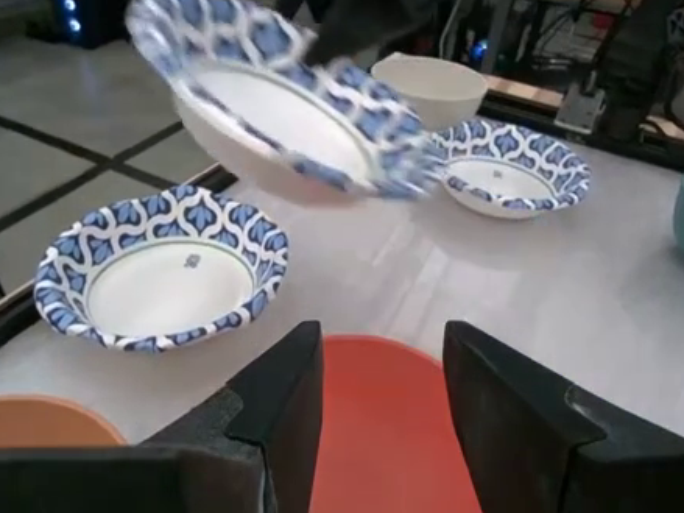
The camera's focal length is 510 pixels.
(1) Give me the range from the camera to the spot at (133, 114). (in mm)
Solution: about 2215 mm
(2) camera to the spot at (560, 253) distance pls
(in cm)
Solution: about 50 cm
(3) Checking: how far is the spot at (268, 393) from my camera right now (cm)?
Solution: about 7 cm
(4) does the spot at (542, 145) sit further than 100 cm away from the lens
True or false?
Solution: false
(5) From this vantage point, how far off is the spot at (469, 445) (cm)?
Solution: about 9 cm
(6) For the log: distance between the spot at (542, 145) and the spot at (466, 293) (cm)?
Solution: about 27 cm
